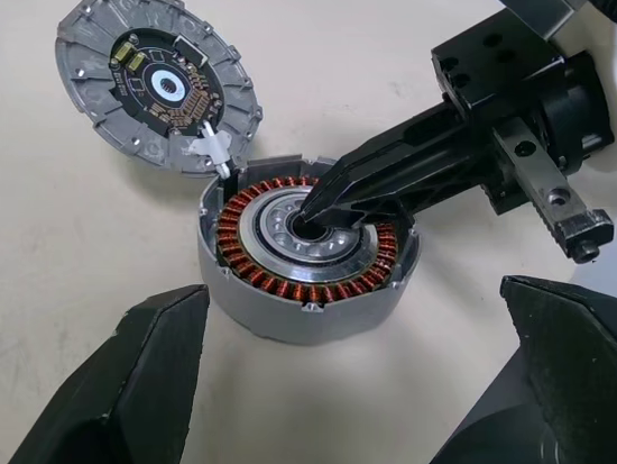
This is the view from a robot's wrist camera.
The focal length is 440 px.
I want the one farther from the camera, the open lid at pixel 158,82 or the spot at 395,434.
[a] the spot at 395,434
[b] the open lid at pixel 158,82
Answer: b
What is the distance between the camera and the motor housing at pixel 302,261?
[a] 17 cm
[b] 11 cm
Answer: a
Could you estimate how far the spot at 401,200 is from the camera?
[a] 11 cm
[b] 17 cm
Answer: b
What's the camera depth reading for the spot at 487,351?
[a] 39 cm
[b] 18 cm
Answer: b
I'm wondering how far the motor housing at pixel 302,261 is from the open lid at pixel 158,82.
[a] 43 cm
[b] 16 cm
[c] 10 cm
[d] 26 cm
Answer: c
